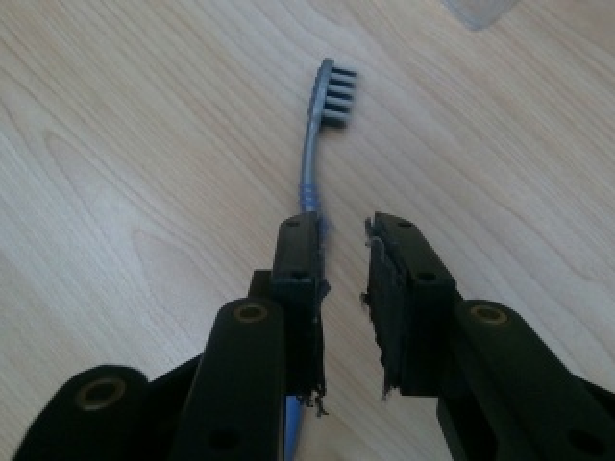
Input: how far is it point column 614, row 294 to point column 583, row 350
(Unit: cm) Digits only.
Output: 2.7
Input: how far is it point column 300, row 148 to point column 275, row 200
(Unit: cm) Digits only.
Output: 2.5
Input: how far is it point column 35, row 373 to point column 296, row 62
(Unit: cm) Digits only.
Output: 17.2
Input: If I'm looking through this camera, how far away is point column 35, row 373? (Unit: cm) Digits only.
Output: 16.8
